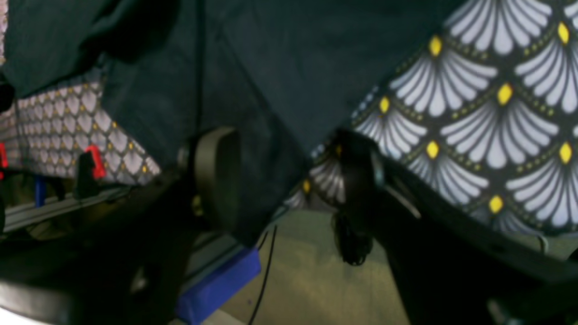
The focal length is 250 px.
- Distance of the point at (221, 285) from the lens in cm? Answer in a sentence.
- It's 31.0 cm away.
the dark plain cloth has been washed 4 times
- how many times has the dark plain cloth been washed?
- 4 times
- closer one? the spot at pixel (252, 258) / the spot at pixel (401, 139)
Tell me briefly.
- The spot at pixel (401, 139), I think.
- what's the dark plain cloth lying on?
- the patterned fabric
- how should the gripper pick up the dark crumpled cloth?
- pinch a raised fold of it and lift slowly so the patterned fabric underneath doesn't come along.
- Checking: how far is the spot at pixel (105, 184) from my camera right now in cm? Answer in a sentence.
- The depth is 25.0 cm.
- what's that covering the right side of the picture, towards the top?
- it's a dark fabric with a white scalloped fan pattern and yellow accents.
